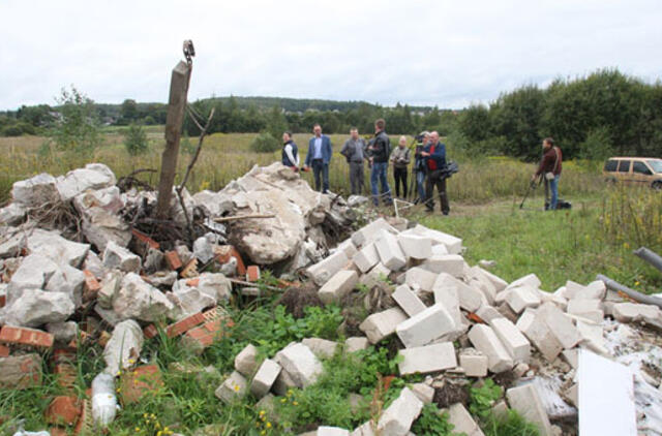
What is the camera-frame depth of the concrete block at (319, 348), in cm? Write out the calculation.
Edges: (301, 341), (336, 350)
True size across the line of sight ~ 29.0 cm
Size in pixels = sqrt((336 - 301)**2 + (350 - 341)**2) = 36 px
Focal length ~ 440 px
Depth = focal length * true size / size in pixels = 440 * 29.0 / 36 = 354.4 cm
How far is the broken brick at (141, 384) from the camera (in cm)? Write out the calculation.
Edges: (119, 393), (161, 371)
True size across the line of sight ~ 34.5 cm
Size in pixels = sqrt((161 - 119)**2 + (393 - 371)**2) = 47 px
Depth = focal length * true size / size in pixels = 440 * 34.5 / 47 = 323.0 cm
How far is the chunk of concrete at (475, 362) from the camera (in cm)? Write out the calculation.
Edges: (458, 362), (488, 362)
True size across the line of sight ~ 21.8 cm
Size in pixels = 488 - 458 = 30 px
Depth = focal length * true size / size in pixels = 440 * 21.8 / 30 = 319.7 cm
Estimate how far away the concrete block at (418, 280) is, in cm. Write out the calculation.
Edges: (405, 272), (434, 282)
True size across the line of sight ~ 28.7 cm
Size in pixels = sqrt((434 - 405)**2 + (282 - 272)**2) = 31 px
Depth = focal length * true size / size in pixels = 440 * 28.7 / 31 = 407.4 cm
